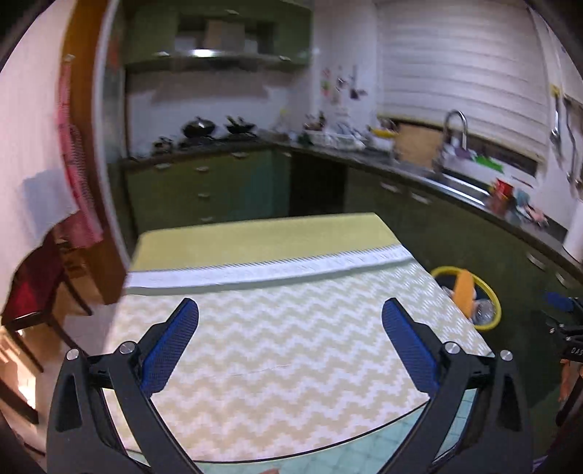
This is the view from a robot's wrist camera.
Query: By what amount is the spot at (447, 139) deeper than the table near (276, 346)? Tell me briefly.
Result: Depth difference is 0.861m.
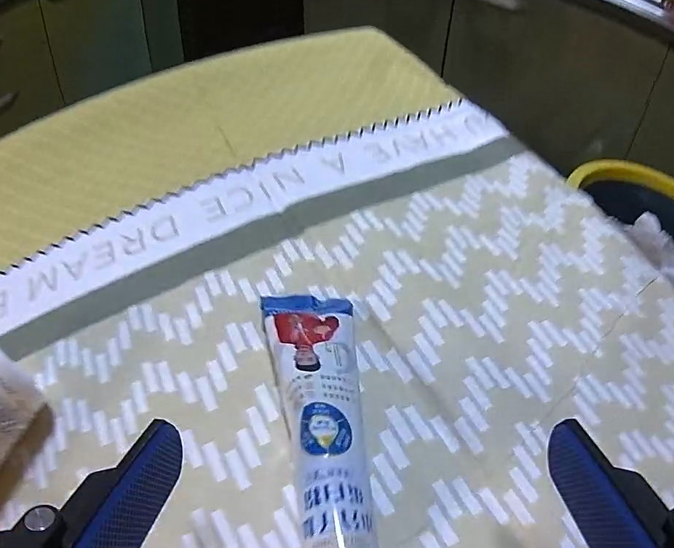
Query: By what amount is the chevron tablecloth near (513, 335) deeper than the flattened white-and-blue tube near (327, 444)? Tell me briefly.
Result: Depth difference is 0.060m.
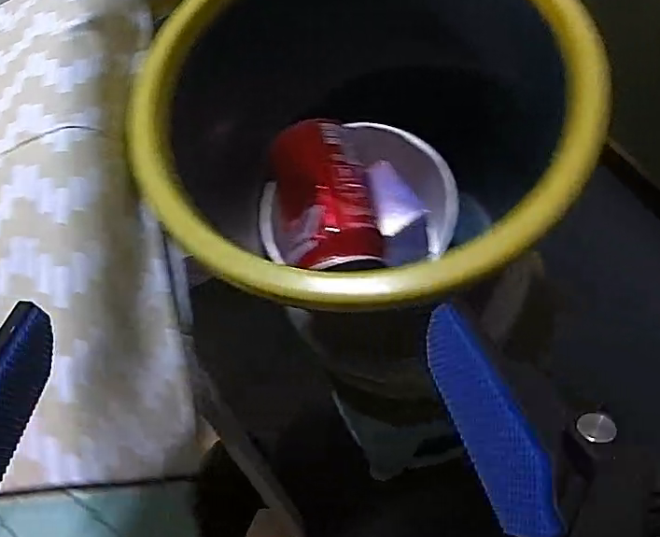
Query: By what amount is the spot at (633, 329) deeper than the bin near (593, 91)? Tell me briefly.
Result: Depth difference is 0.595m.
